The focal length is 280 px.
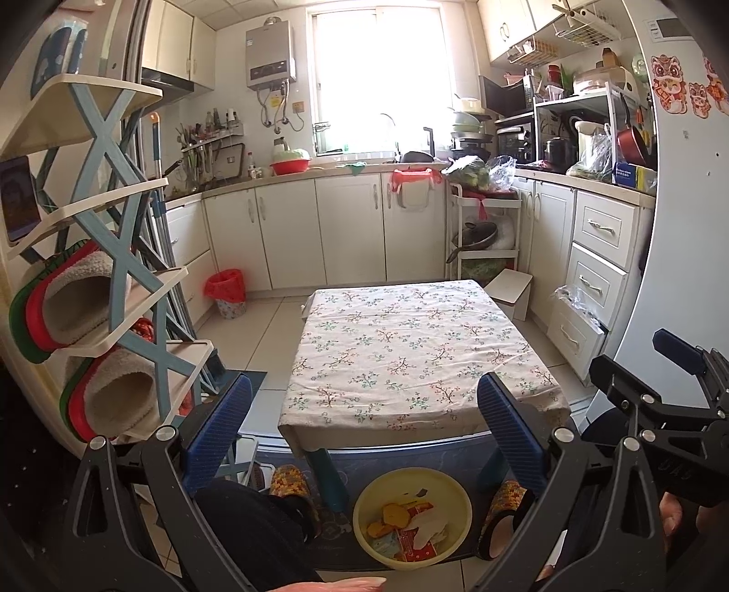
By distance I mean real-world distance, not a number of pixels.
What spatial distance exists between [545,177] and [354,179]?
3.273 ft

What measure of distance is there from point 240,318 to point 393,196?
1.15 m

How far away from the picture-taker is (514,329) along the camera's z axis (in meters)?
0.58

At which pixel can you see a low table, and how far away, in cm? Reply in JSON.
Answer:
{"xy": [419, 350], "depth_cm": 56.9}

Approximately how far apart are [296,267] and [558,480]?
1740 millimetres

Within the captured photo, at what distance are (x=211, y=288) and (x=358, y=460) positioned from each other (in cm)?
128.7

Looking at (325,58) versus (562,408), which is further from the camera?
(325,58)

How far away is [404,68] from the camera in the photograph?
1.60 metres

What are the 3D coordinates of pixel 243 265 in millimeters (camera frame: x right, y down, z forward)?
(-770, -198, 1692)

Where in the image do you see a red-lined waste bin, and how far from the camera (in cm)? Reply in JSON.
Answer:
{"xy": [227, 292], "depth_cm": 152.5}

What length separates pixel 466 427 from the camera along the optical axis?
0.40 metres

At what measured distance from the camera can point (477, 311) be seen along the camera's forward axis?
26.63 inches

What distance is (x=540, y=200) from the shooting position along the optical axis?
1078 millimetres

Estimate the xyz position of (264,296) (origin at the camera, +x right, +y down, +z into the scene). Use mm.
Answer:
(-655, 5, 1795)

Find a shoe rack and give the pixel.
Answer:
[118,273]

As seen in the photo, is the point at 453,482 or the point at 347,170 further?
the point at 347,170

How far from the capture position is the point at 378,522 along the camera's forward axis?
48.2 cm

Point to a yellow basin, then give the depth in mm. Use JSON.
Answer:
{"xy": [459, 495], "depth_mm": 417}

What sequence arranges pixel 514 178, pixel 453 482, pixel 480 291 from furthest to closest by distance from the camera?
pixel 514 178 > pixel 480 291 > pixel 453 482

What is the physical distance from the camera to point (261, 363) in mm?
1221

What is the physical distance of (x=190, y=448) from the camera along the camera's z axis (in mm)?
61
